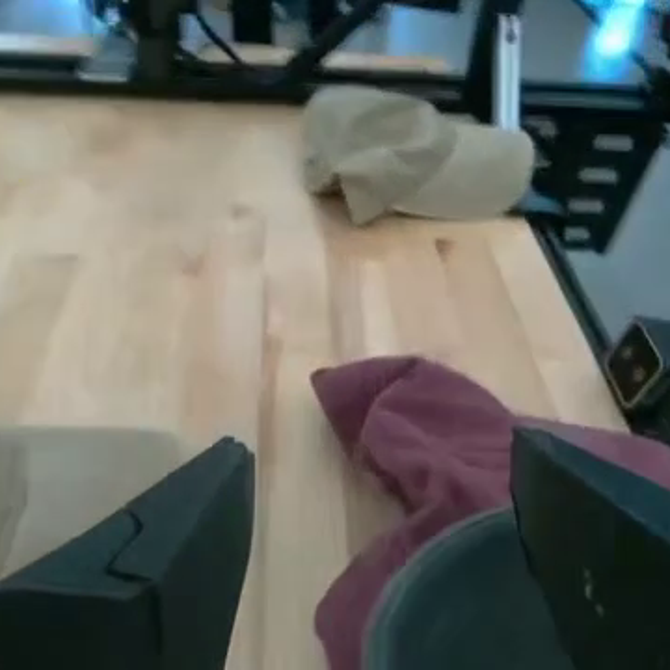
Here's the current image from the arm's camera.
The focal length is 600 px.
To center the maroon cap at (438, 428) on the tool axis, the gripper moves 2 in to the right and 3 in down.
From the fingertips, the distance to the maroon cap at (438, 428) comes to 7 in.
